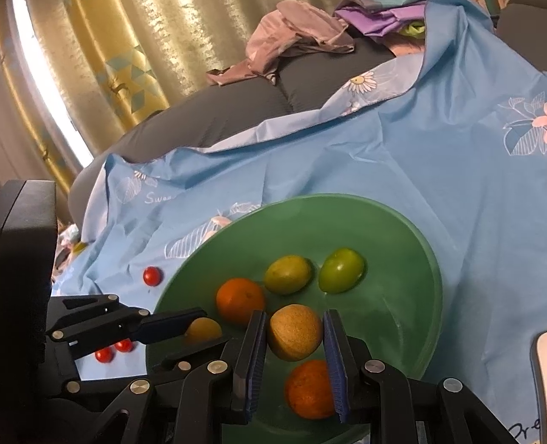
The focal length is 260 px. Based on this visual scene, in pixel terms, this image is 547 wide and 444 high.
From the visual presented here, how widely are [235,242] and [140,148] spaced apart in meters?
0.518

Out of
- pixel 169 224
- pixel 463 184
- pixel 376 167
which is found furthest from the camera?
pixel 169 224

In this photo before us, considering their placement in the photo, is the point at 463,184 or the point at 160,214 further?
the point at 160,214

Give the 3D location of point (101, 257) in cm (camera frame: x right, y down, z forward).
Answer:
(-41.2, 7.1, 52.5)

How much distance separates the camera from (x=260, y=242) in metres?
0.247

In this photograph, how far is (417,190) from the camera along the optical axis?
289 mm

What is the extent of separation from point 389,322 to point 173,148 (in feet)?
1.931

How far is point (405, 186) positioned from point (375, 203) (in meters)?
0.158

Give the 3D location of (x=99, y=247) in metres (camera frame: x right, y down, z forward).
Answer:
(-0.446, 0.051, 0.559)

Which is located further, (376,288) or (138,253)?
(138,253)

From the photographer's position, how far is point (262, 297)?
0.227 metres

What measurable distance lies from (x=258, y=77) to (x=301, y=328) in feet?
1.977

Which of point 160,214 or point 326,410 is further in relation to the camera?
point 160,214

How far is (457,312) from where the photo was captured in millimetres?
161

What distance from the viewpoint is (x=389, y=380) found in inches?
2.46

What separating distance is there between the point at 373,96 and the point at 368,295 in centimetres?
41.5

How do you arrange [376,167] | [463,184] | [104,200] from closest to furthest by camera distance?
[463,184] → [376,167] → [104,200]

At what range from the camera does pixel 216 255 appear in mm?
239

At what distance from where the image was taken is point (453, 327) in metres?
0.153

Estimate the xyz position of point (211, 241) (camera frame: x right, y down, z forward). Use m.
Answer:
(-0.057, 0.017, 0.236)

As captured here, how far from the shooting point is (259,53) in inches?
20.55

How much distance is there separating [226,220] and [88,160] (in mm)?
1053

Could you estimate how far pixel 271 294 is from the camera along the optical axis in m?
0.247
